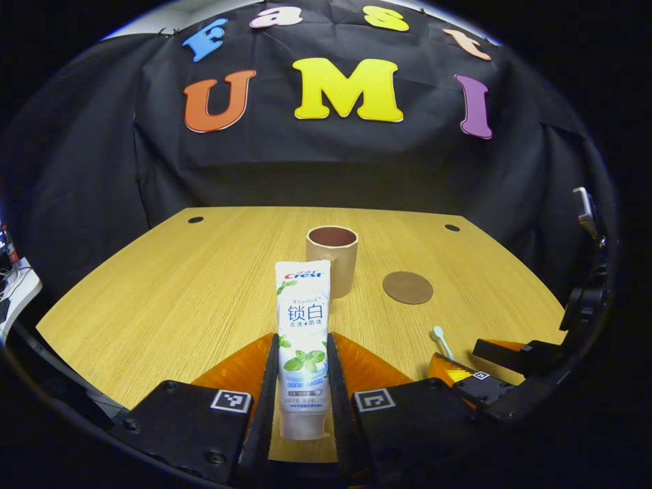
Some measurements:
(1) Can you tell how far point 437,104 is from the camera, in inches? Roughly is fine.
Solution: 21 in
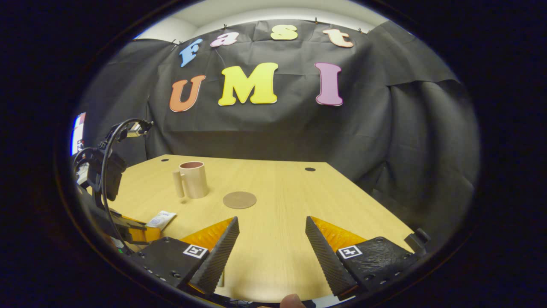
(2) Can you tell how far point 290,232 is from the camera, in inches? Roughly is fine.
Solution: 9 in
